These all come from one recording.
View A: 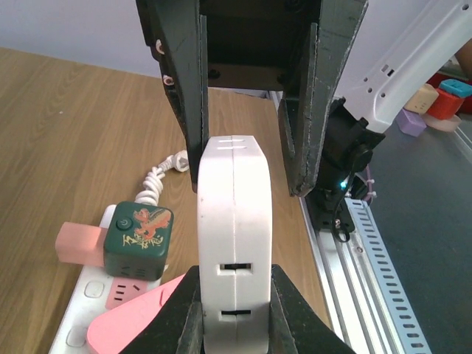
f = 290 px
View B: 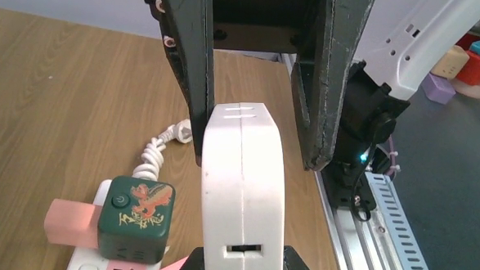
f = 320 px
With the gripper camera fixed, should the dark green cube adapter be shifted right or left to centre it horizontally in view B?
Right.
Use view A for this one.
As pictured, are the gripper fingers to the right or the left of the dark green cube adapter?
Right.
